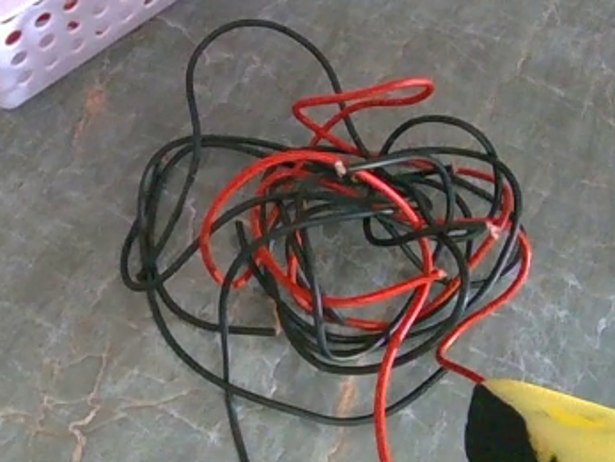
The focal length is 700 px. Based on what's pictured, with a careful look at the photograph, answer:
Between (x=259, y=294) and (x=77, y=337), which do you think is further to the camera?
(x=259, y=294)

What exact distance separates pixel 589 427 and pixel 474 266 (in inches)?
9.09

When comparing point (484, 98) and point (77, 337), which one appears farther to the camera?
point (484, 98)

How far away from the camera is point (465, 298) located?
286 mm

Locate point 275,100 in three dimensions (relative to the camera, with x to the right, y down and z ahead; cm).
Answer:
(-1.6, -6.5, 34.4)

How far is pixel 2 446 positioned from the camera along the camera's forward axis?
0.261m

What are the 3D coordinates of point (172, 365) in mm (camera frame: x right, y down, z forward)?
(-55, 55, 285)

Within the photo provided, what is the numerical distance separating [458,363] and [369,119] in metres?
0.121

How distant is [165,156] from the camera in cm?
32.3

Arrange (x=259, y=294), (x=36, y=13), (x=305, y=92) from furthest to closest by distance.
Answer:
(x=305, y=92) → (x=259, y=294) → (x=36, y=13)

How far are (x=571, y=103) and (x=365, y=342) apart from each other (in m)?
0.173

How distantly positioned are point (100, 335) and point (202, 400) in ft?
0.163

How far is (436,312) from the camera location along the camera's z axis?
1.008ft

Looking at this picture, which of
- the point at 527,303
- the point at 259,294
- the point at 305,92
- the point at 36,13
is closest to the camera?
the point at 36,13

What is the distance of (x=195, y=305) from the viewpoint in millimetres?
297

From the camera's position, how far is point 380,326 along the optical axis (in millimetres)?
306

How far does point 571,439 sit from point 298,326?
214 mm

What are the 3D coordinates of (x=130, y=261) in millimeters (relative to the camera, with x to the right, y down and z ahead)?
(-77, 13, 299)

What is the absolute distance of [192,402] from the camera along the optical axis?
0.922 feet

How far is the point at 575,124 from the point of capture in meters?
0.369

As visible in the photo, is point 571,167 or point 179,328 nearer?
point 179,328

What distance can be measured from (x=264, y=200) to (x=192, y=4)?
0.146m

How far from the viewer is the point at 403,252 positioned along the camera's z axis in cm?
32.4
